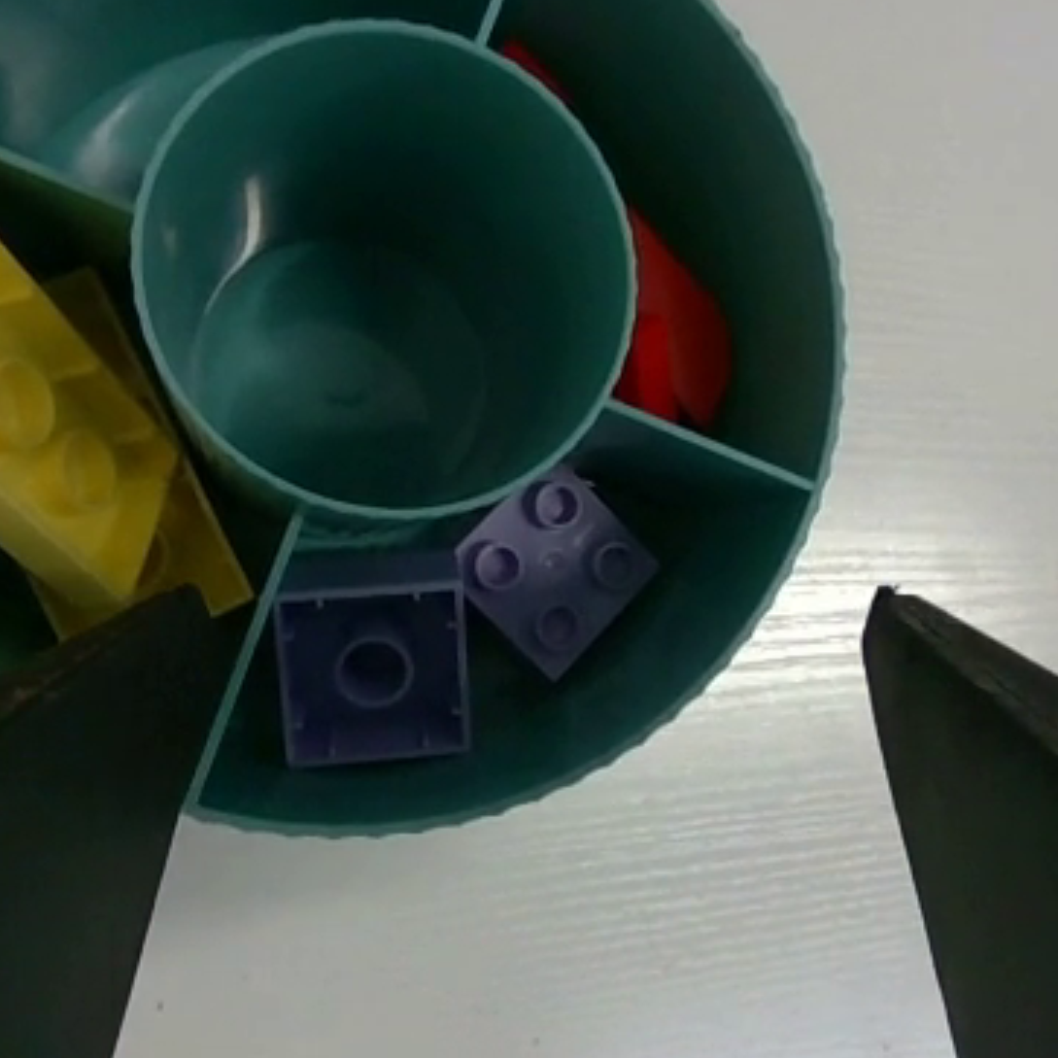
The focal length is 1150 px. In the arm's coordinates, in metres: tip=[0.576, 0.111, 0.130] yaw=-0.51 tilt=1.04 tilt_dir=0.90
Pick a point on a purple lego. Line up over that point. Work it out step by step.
Purple lego: at (552, 566)
Where the gripper would land: (473, 628)
Offset right in the picture ≈ 0.017 m
Offset up in the picture ≈ 0.012 m
Picture right, in the arm's axes = (cos(yaw), sin(yaw)) = (cos(-0.51), sin(-0.51)) = (0.873, -0.488)
Picture up, in the arm's axes = (-sin(yaw), cos(yaw)) = (0.488, 0.873)
Move = offset right · picture right + offset up · picture up = 0.017 · (0.873, -0.488) + 0.012 · (0.488, 0.873) = (0.021, 0.002) m
Goal = tip + move = (0.576, 0.111) + (0.021, 0.002) = (0.597, 0.113) m
Length of the move = √(0.021² + 0.002²) = 0.021 m
Lined up before moving (within 0.02 m)? 0.021 ≥ 0.02, so no
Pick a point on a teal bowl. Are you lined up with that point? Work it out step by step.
Teal bowl: at (39, 56)
Where the gripper would land: (473, 628)
Offset right in the picture ≈ -0.073 m
Offset up in the picture ≈ 0.093 m
Picture right, in the arm's axes = (cos(yaw), sin(yaw)) = (cos(-0.51), sin(-0.51)) = (0.873, -0.488)
Picture up, in the arm's axes = (-sin(yaw), cos(yaw)) = (0.488, 0.873)
Move = offset right · picture right + offset up · picture up = -0.073 · (0.873, -0.488) + 0.093 · (0.488, 0.873) = (-0.018, 0.117) m
Goal = tip + move = (0.576, 0.111) + (-0.018, 0.117) = (0.558, 0.228) m
Length of the move = √((-0.018)² + 0.117²) = 0.118 m
Lined up (within 0.02 m)? 0.118 ≥ 0.02, so no
